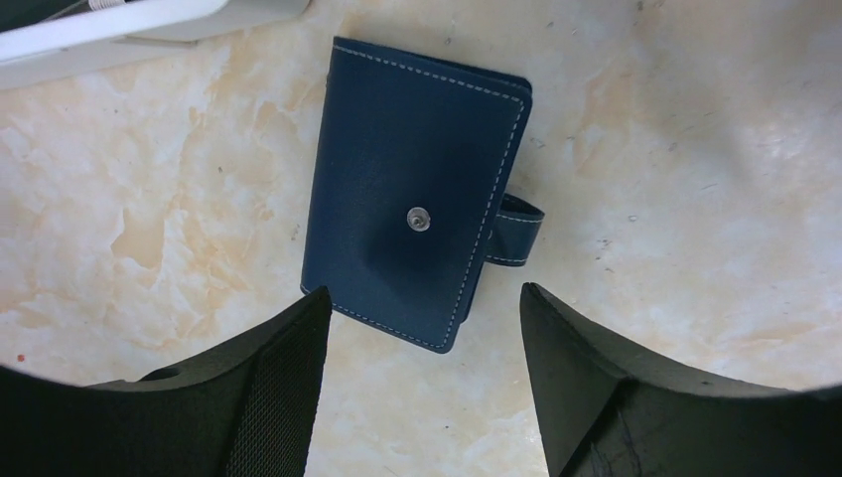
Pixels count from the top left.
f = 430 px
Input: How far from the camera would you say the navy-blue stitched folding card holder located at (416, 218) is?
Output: 6.1 inches
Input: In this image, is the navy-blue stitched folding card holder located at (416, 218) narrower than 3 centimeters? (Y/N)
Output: N
